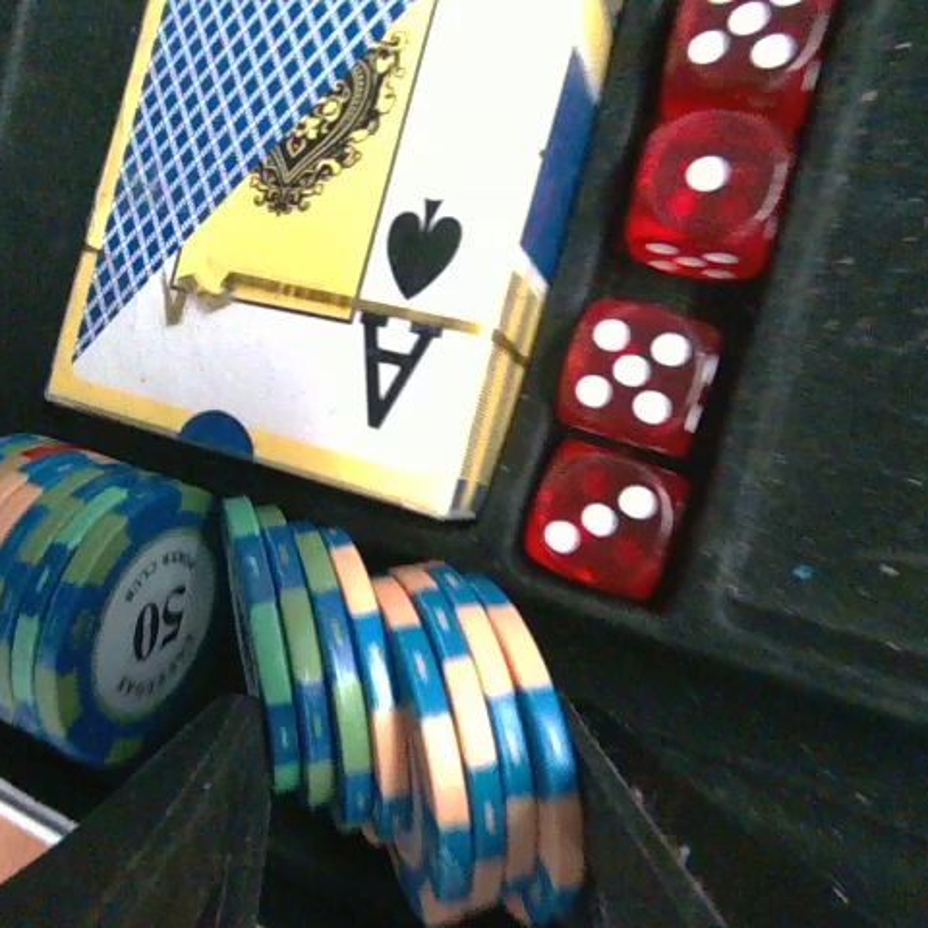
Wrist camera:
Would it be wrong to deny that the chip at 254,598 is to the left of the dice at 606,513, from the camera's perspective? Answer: yes
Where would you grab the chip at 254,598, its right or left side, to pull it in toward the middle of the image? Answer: right
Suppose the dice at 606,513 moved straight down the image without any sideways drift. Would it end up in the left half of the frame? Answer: no
